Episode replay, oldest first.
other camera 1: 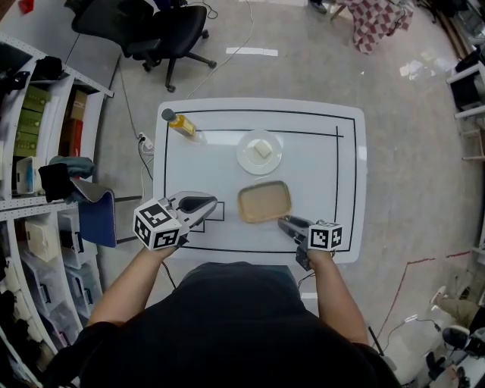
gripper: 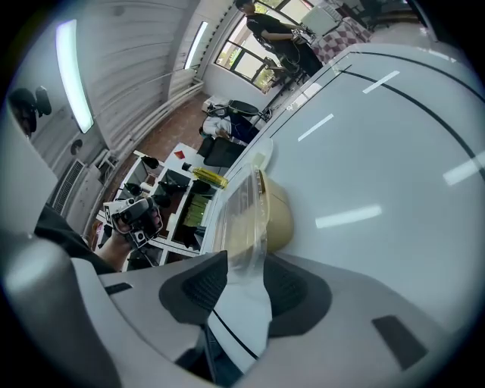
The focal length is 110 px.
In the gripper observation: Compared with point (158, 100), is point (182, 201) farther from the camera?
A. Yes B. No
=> B.
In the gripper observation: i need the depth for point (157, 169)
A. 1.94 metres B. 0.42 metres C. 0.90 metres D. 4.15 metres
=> A.
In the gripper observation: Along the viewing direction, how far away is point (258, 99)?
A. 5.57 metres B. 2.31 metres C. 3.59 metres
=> C.
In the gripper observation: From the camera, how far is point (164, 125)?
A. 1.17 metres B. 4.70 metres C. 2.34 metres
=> C.
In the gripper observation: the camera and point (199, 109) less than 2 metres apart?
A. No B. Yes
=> A.
